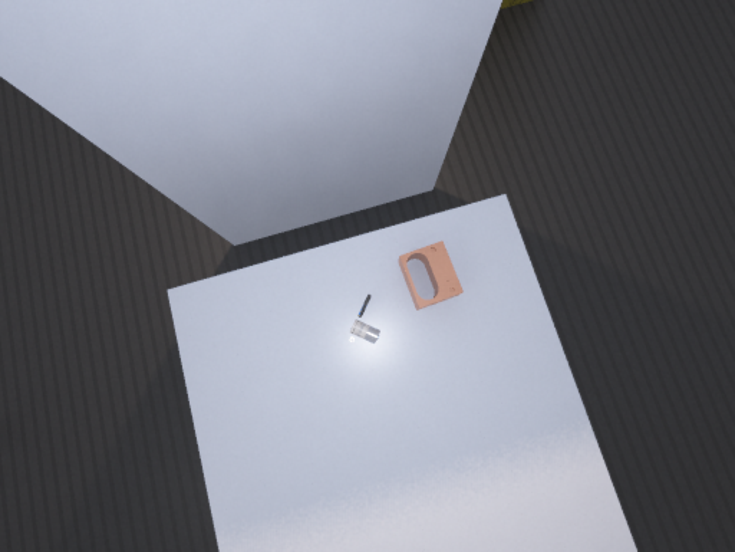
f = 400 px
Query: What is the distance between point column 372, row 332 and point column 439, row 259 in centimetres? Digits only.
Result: 21
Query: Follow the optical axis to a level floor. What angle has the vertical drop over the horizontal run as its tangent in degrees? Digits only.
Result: 80
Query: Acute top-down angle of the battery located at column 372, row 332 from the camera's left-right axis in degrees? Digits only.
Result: 25
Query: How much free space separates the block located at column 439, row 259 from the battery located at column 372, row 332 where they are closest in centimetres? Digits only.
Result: 9
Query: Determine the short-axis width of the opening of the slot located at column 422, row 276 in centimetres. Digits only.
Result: 5
